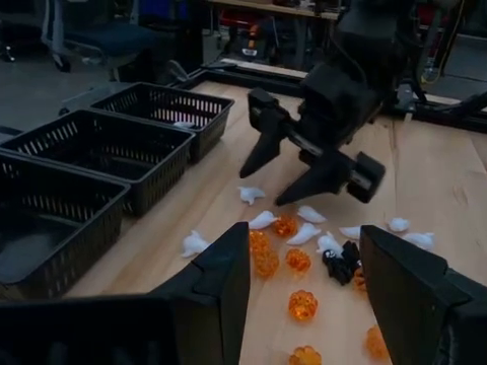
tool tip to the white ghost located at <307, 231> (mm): 211
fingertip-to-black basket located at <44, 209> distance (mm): 317
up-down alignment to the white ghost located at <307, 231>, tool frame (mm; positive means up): -96
